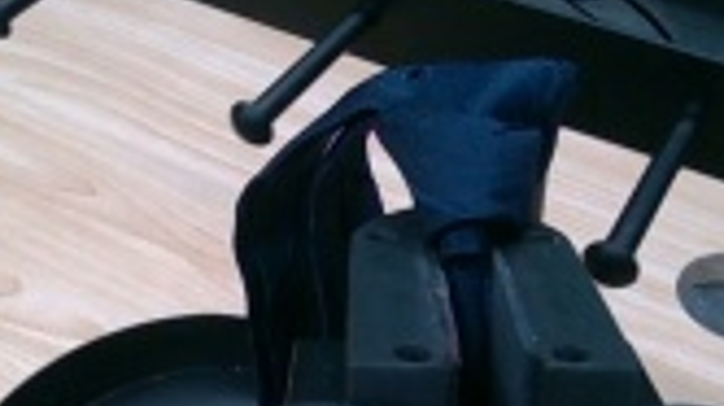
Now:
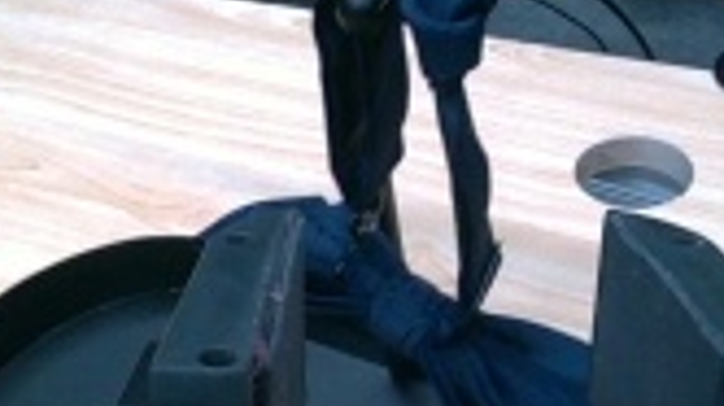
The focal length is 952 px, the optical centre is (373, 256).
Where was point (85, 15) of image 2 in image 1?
[154, 17]
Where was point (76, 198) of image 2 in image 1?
[134, 237]
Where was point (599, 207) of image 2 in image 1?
[703, 334]
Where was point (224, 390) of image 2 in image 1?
on the gripper
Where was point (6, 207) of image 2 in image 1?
[58, 235]
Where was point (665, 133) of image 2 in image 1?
out of view
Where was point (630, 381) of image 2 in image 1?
on the gripper
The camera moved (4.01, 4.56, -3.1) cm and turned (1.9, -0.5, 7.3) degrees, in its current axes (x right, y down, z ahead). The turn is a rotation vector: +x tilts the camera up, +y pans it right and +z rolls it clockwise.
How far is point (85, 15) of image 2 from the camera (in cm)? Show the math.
Match in image 1: (154, 17)
Lens distortion: small
With the camera's turn undone = (154, 17) rotated by (-1.9, 0.5, -7.3) degrees = (138, 80)
Disparity in y = 80 - 15 = 65 px
Pixels from centre = 80 - 256 = -176 px
Depth = (focal length * move down - pixels from centre * move ahead) / disparity = (952 * 4.56 - (-176) * (-3.1)) / 65 = (4341.12 - 545.6) / 65 = 3795.52 / 65 = 58.4 cm
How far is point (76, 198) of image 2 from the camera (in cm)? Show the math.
Match in image 1: (134, 237)
Lens distortion: small
With the camera's turn undone = (134, 237) rotated by (-1.9, 0.5, -7.3) degrees = (144, 298)
Disparity in y = 298 - 198 = 100 px
Pixels from centre = 298 - 256 = 42 px
Depth = (focal length * move down - pixels from centre * move ahead) / disparity = (952 * 4.56 - 42 * (-3.1)) / 100 = (4341.12 - (-130.2)) / 100 = 4471.32 / 100 = 44.7 cm
